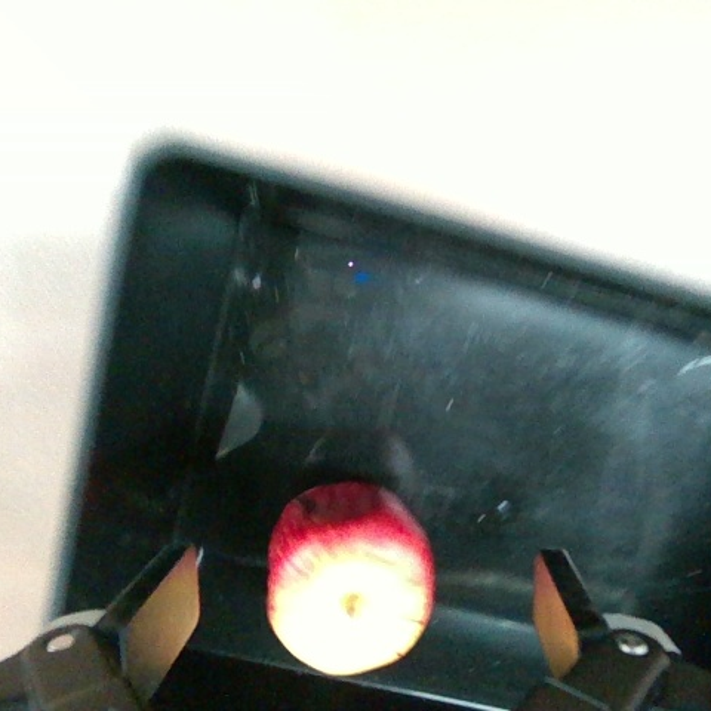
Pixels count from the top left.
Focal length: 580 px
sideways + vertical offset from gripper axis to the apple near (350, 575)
Go 1.0 centimetres to the left and 2.5 centimetres down.
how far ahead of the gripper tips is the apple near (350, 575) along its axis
5.5 centimetres ahead.
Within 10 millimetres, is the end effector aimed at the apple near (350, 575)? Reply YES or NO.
NO
